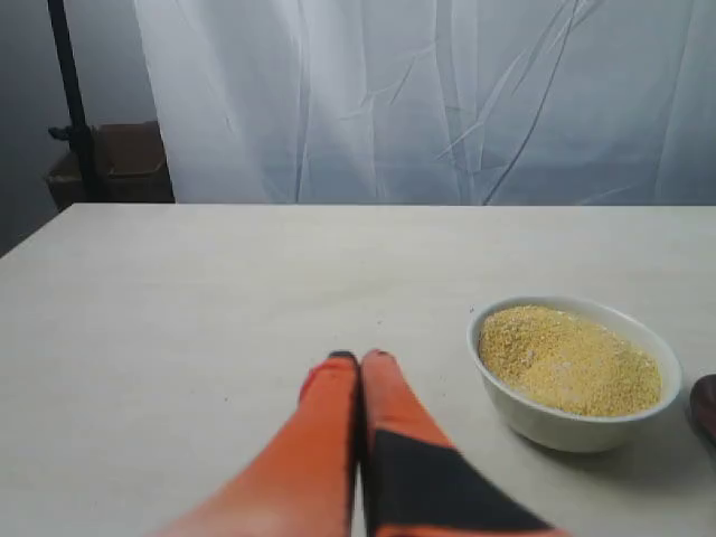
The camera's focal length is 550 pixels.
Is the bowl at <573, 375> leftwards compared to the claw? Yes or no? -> no
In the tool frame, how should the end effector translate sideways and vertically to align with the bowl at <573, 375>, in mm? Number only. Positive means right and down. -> (132, 124)
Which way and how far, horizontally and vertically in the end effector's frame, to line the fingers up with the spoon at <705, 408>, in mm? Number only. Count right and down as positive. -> (223, 154)
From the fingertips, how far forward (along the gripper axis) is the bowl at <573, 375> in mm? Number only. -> 190
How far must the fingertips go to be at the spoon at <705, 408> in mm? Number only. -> 336
